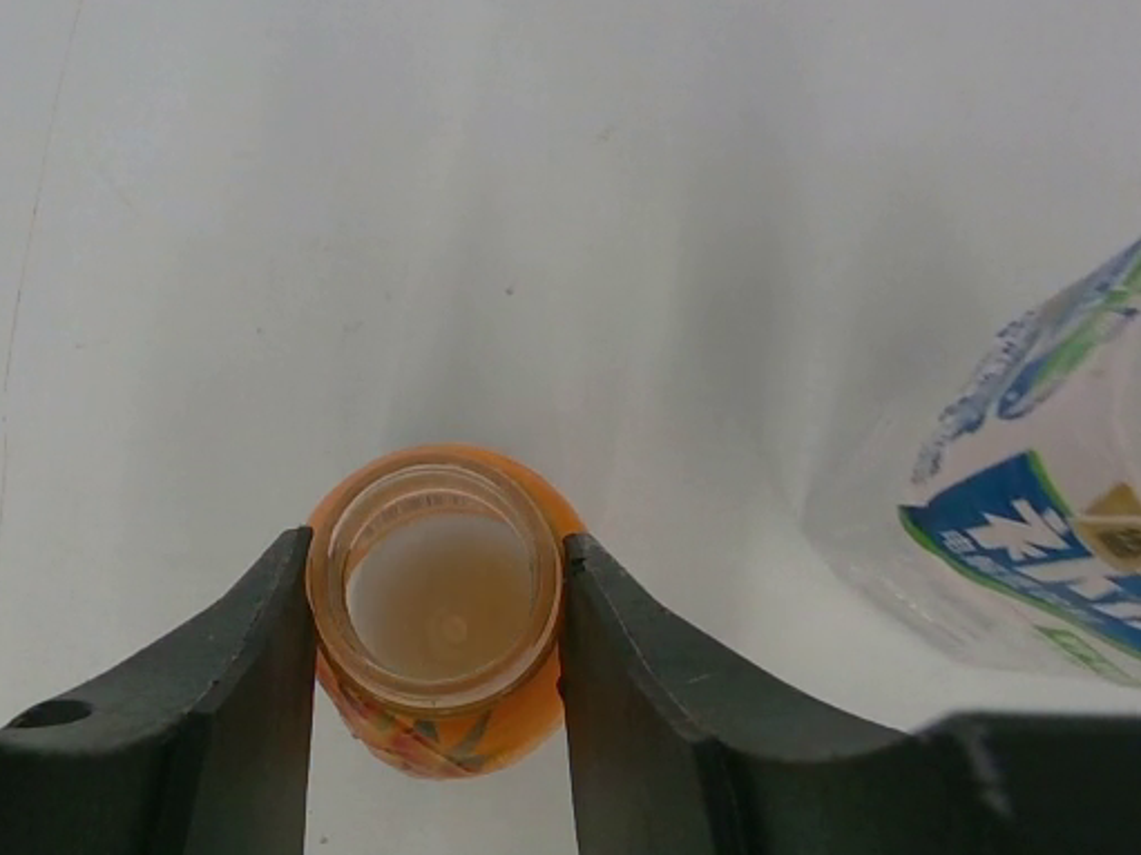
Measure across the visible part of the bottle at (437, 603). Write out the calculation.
True size ≈ 6.2 cm
Edge pixels: (419, 776), (454, 445)
Size in pixels = √((454 - 419)² + (776 - 445)²) = 333 px
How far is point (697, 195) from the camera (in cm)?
26.4
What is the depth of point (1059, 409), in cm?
12.5
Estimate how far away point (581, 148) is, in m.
0.271
